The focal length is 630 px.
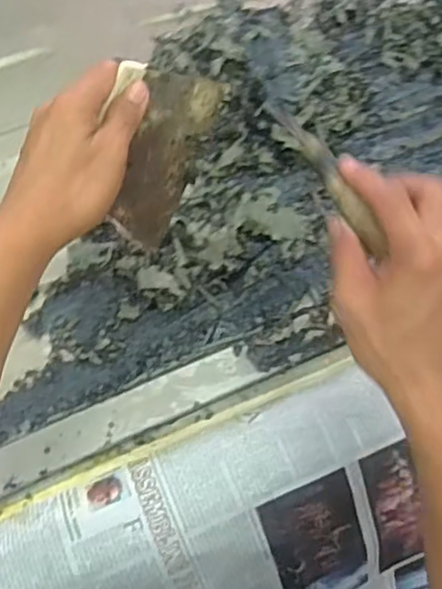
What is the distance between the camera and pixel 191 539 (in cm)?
47.9

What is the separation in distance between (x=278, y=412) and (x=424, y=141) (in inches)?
12.29

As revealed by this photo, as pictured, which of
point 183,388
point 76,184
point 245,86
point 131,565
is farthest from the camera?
point 245,86

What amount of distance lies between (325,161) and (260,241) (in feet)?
0.58

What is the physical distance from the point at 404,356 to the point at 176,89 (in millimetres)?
243

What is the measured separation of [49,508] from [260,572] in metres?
0.17

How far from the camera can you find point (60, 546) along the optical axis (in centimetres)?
47.1

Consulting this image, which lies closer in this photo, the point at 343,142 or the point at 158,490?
the point at 158,490

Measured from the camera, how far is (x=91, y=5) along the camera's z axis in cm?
75.7

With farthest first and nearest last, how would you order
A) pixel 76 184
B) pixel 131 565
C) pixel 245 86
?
pixel 245 86 > pixel 131 565 > pixel 76 184

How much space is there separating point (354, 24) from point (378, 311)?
1.512 ft

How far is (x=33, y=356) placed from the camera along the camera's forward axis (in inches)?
21.18

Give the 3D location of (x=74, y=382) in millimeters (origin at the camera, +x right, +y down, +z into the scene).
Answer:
(-122, 73, 526)

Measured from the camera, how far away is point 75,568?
46.6cm

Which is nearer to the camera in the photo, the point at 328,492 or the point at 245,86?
the point at 328,492

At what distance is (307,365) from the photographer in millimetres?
532

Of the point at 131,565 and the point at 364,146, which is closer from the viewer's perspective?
the point at 131,565

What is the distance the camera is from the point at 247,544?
495 mm

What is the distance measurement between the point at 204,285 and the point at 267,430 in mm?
138

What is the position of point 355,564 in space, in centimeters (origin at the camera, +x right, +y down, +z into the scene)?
(11.3, 22.7, 54.1)

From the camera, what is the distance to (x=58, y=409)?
517 millimetres

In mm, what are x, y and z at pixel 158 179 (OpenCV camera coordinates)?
(-48, -87, 476)

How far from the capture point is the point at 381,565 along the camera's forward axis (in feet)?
1.84
